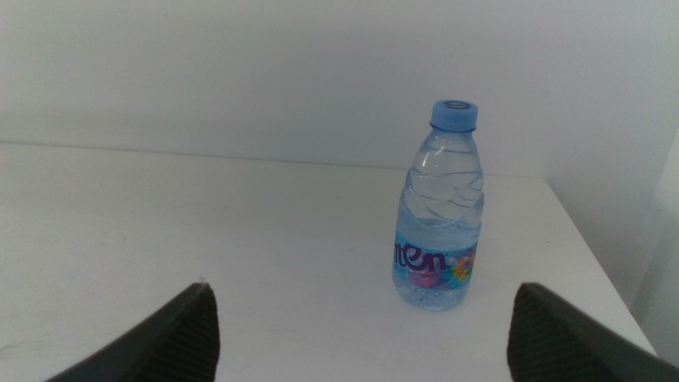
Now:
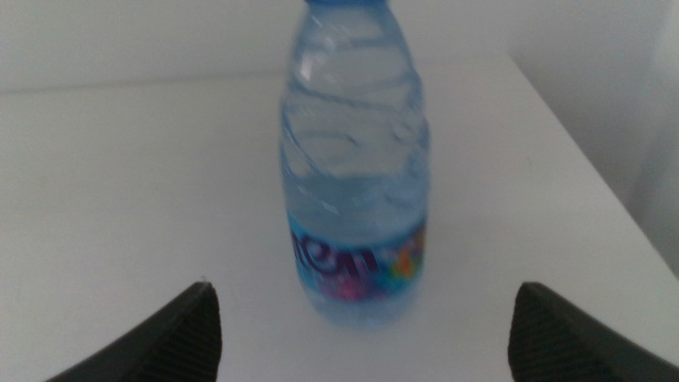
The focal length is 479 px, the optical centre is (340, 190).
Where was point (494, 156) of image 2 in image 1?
[524, 237]
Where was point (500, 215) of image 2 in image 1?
[523, 271]
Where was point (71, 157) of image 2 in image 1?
[237, 194]
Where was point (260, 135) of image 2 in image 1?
[362, 200]
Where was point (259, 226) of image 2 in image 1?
[363, 251]
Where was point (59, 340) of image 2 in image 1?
[247, 287]
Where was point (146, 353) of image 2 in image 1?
on the gripper
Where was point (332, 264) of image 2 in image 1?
[420, 261]
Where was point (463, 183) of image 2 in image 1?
[500, 249]
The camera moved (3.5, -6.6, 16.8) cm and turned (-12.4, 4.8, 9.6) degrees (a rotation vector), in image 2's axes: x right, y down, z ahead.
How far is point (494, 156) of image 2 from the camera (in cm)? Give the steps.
In image 1: (524, 237)
Lens distortion: small
Corrected for the turn = (524, 237) rotated by (12.4, -4.8, -9.6) degrees = (477, 106)
Disparity in y = 106 - 156 = -50 px
Pixels from centre = 106 - 190 = -84 px
Depth = (focal length * move down - pixels from centre * move ahead) / disparity = (479 * (-6.6) - (-84) * 16.8) / (-50) = (-3161.4 - (-1411.2)) / (-50) = -1750.2 / (-50) = 35.0 cm
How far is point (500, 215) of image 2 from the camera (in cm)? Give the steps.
In image 1: (523, 271)
Lens distortion: small
Corrected for the turn = (523, 271) rotated by (12.4, -4.8, -9.6) degrees = (479, 139)
Disparity in y = 139 - 215 = -76 px
Pixels from centre = 139 - 190 = -51 px
Depth = (focal length * move down - pixels from centre * move ahead) / disparity = (479 * (-6.6) - (-51) * 16.8) / (-76) = (-3161.4 - (-856.8)) / (-76) = -2304.6 / (-76) = 30.3 cm
